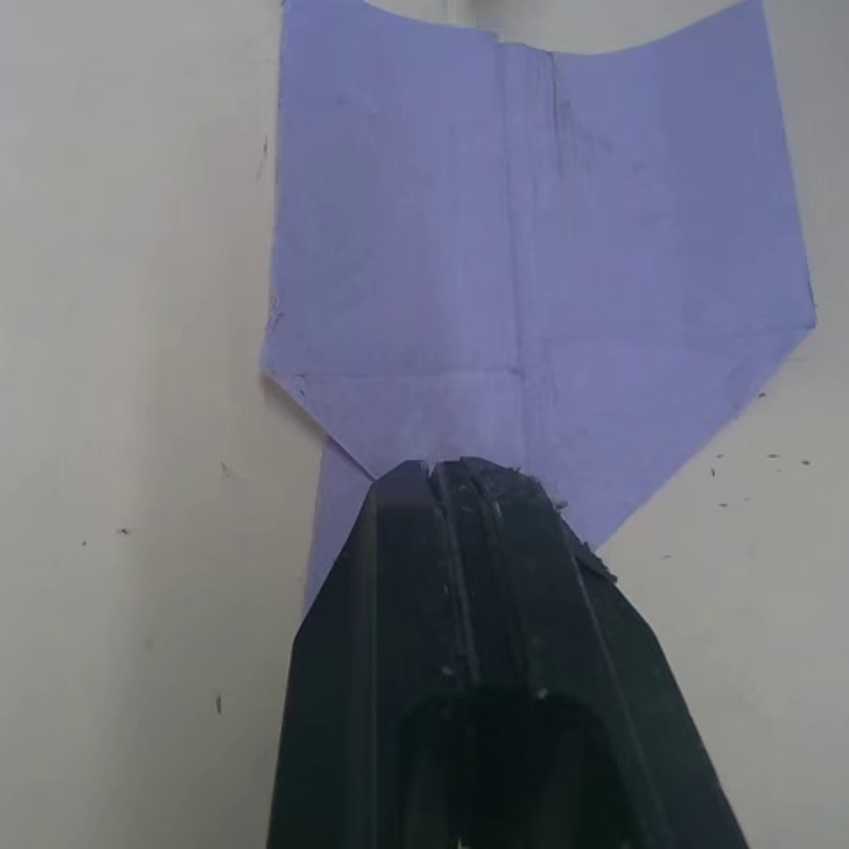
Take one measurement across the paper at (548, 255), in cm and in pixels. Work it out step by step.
Physical size ≈ 9.2 cm
Opposite edges: (273, 300), (797, 215)
Size in pixels = √((797 - 273)² + (300 - 215)²) = 531 px
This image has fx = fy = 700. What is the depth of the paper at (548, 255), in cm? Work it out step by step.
Distance = focal length · physical size / size in pixels = 700 · 9.2 / 531 = 12.1 cm
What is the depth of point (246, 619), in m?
0.101
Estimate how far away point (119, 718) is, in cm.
9.9
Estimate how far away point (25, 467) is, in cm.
10.9
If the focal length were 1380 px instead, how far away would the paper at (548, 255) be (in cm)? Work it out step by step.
Distance = focal length · physical size / size in pixels = 1380 · 9.2 / 531 = 23.9 cm
